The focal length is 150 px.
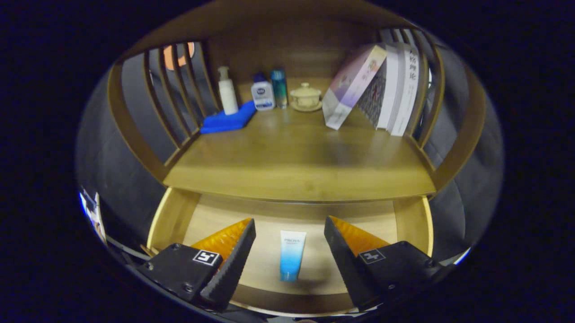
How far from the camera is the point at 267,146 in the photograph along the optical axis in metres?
0.267

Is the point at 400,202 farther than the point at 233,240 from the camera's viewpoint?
Yes

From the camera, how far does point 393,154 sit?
0.717ft

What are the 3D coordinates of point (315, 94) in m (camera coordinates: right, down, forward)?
(0.057, -0.193, 0.314)

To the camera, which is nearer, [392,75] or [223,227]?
[392,75]

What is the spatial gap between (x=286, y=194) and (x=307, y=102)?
0.872ft

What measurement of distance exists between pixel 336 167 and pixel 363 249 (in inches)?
6.09

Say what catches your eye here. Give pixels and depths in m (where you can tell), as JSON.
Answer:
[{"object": "open drawer", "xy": [406, 220], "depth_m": 0.183}, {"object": "tube", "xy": [291, 255]}, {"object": "countertop", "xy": [296, 165], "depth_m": 0.222}]

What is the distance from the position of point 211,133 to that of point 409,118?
475mm

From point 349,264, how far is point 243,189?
173 mm

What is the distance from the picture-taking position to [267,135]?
0.294 m

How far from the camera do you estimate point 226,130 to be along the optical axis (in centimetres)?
33.0

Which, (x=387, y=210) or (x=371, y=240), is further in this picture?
(x=387, y=210)

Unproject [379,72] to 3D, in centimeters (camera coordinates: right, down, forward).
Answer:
(17.9, -21.2, 19.0)

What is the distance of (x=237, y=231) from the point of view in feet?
0.353

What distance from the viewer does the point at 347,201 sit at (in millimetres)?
172

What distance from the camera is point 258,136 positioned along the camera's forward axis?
29.4cm

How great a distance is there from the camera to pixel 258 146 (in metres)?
0.270
